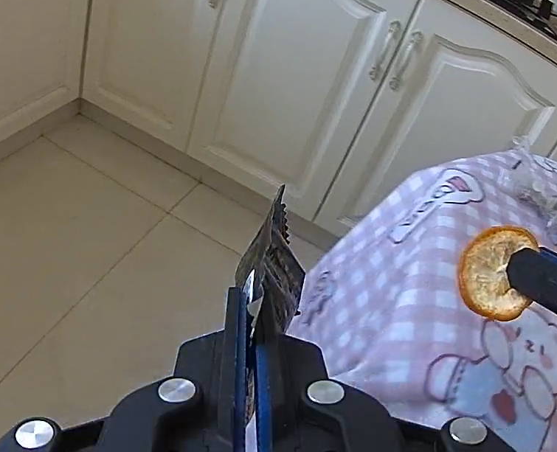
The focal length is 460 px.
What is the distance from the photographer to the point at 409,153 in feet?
3.321

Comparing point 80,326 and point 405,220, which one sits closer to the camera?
point 405,220

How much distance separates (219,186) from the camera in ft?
4.272

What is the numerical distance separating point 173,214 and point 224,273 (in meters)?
0.222

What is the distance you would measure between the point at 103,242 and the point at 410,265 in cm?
93.3

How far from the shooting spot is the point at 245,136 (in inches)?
45.92

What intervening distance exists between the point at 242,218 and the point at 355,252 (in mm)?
885

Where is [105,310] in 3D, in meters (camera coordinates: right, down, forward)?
(-0.377, 0.191, 0.943)

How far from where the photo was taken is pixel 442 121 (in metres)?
0.935

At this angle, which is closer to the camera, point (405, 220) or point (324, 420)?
point (324, 420)

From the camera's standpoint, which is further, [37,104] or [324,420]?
[37,104]

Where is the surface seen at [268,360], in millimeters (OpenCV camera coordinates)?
(-2, 30, 98)

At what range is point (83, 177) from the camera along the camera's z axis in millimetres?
1185

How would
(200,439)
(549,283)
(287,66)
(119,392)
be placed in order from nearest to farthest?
(200,439), (549,283), (119,392), (287,66)

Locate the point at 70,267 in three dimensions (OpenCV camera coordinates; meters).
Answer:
(-0.481, 0.103, 0.984)

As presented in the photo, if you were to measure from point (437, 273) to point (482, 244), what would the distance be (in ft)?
0.261

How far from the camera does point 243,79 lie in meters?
1.067

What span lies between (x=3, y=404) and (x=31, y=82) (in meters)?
0.822

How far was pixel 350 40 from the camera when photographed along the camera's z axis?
91.1 centimetres

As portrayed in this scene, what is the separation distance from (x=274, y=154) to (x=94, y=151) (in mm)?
545

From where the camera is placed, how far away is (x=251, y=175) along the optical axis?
1230 millimetres

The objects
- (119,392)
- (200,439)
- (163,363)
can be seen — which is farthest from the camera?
(163,363)

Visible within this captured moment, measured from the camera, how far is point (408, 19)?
0.837 metres
